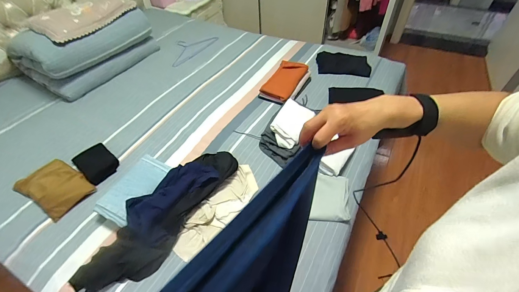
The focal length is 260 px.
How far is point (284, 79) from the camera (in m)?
1.319
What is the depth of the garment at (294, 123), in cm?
111.2
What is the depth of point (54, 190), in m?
0.986
